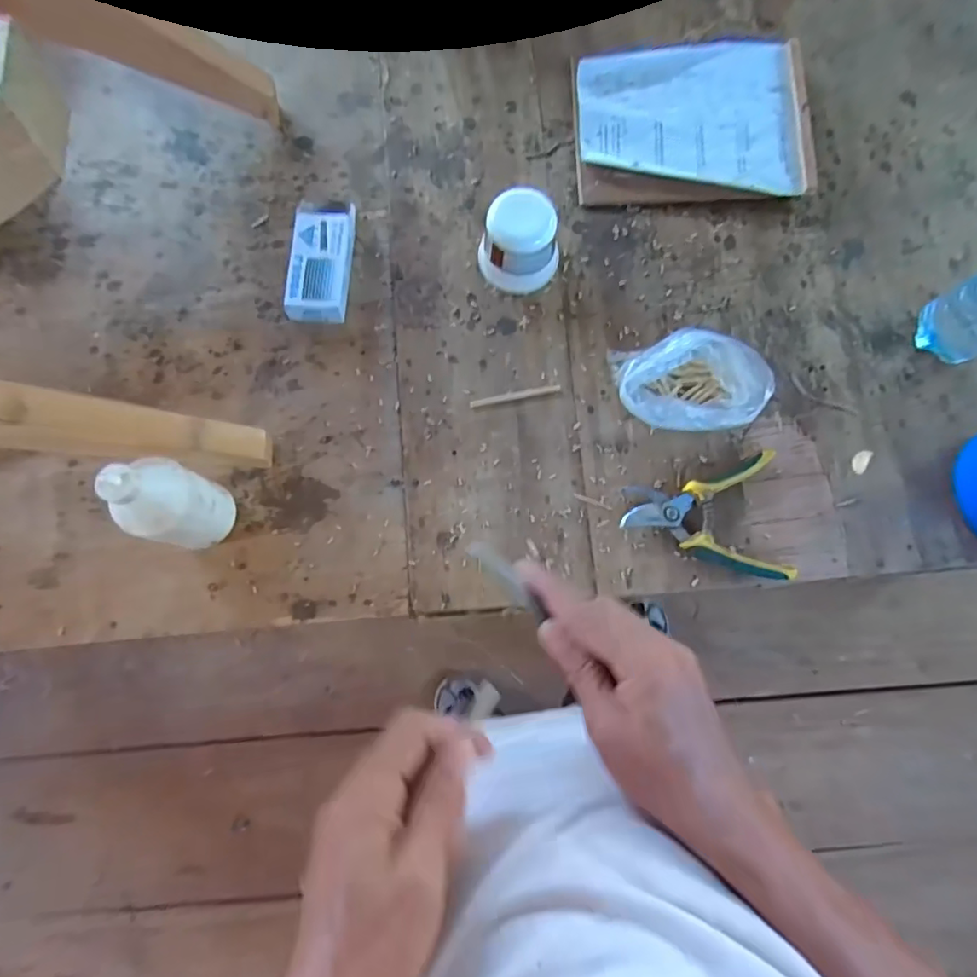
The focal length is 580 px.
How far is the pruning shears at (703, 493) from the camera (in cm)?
61.6
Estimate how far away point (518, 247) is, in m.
0.62
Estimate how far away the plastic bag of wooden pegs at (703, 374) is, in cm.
62.1
